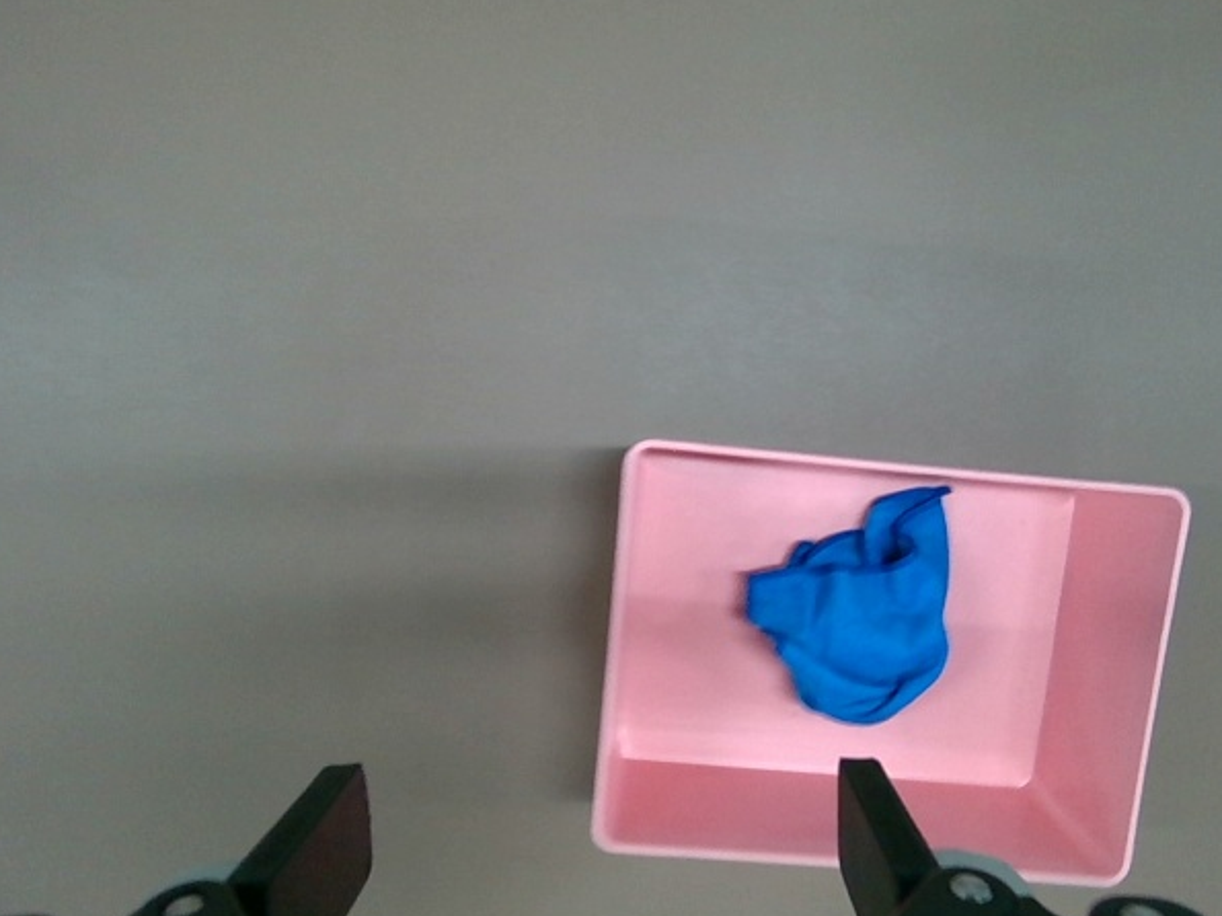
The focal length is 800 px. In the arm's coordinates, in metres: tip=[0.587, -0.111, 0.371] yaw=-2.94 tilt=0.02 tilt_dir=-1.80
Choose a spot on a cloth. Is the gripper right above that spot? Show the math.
Cloth: at (849, 615)
Going straight down, the gripper lands at: (628, 542)
Gap right in the picture ≈ 0.137 m
Gap up in the picture ≈ -0.057 m
Picture right, in the arm's axes = (cos(yaw), sin(yaw)) = (cos(-2.94), sin(-2.94)) = (-0.980, -0.200)
Picture up, in the arm's axes = (-sin(yaw), cos(yaw)) = (0.200, -0.980)
Move = gap right · picture right + gap up · picture up = 0.137 · (-0.980, -0.200) + (-0.057) · (0.200, -0.980) = (-0.146, 0.028) m
Goal = tip + move = (0.587, -0.111) + (-0.146, 0.028) = (0.441, -0.083) m
Distance to move = √((-0.146)² + 0.028²) = 0.149 m
Lined up (within 0.02 m)? 0.149 ≥ 0.02, so no
